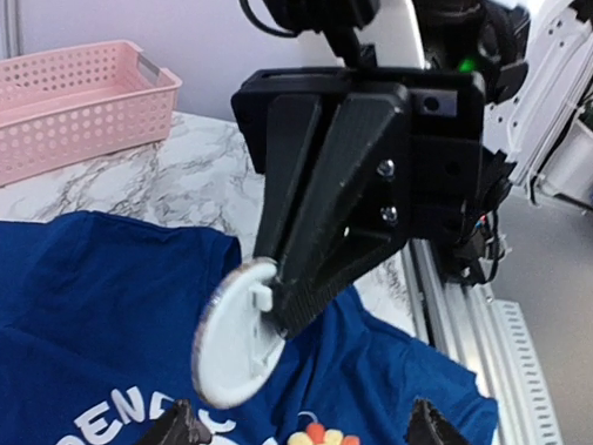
Prompt: pixel (5,263) vs pixel (396,234), which is further away
Response: Pixel (5,263) is deeper.

Prompt: pixel (455,36) vs pixel (274,143), which is further away
Response: Pixel (455,36) is deeper.

Prompt: pixel (567,211) vs pixel (396,343), which is further away
Response: Pixel (567,211) is deeper.

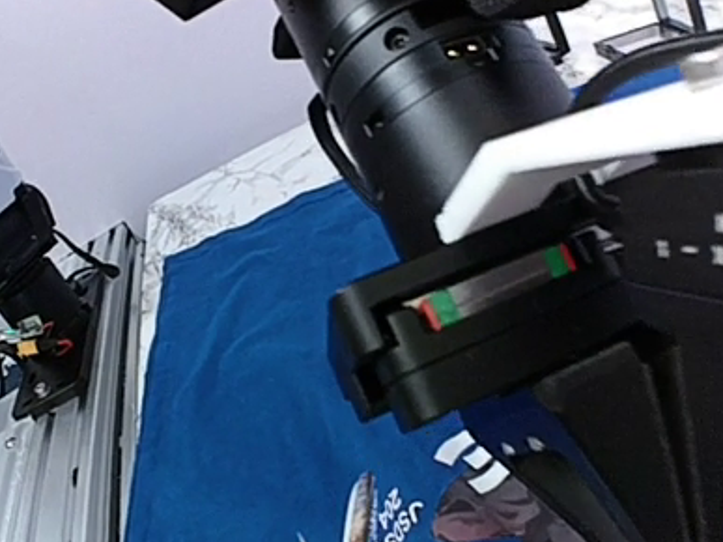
Prompt: pixel (122,57) vs pixel (636,234), which is further away
Response: Pixel (122,57) is deeper.

Prompt: pixel (550,389) vs pixel (200,526), which is further away
Response: Pixel (200,526) is deeper.

Prompt: pixel (103,524) vs pixel (141,210), which is further away
Response: Pixel (141,210) is deeper.

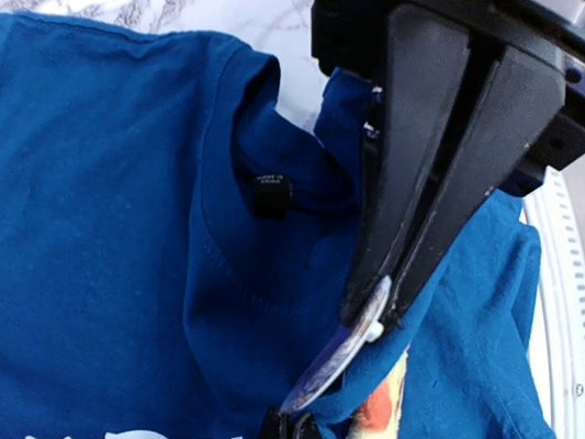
Prompt: pixel (483,60) vs pixel (519,411), which is further away
Response: Pixel (519,411) is deeper.

Prompt: pixel (191,183) vs pixel (408,244), which is further away
Response: Pixel (191,183) is deeper.

Prompt: pixel (45,30) vs pixel (149,418), which is further away
Response: Pixel (45,30) is deeper.

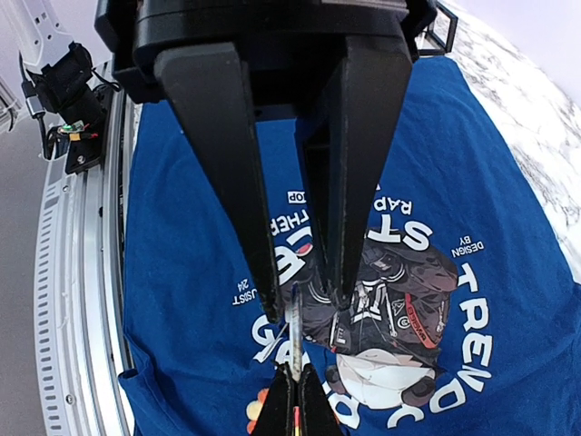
Prompt: pixel (185,329) vs pixel (186,404), which is further away
Response: Pixel (185,329) is deeper.

Prompt: pixel (278,156) vs pixel (304,299), which is further away
Response: Pixel (278,156) is deeper.

